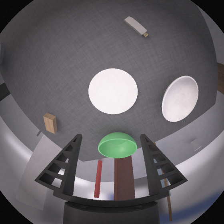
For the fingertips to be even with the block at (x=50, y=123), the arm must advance 7 cm.
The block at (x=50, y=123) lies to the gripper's left.
